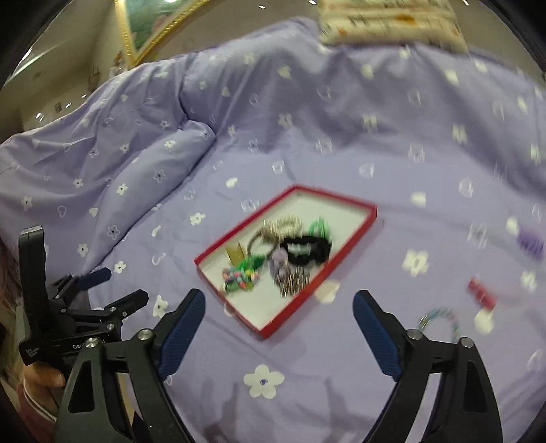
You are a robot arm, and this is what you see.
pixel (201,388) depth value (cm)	19
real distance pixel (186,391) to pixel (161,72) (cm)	110
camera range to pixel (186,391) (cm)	19
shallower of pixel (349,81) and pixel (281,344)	pixel (281,344)
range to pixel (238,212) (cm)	48
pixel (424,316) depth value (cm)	20
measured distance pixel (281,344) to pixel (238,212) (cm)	32
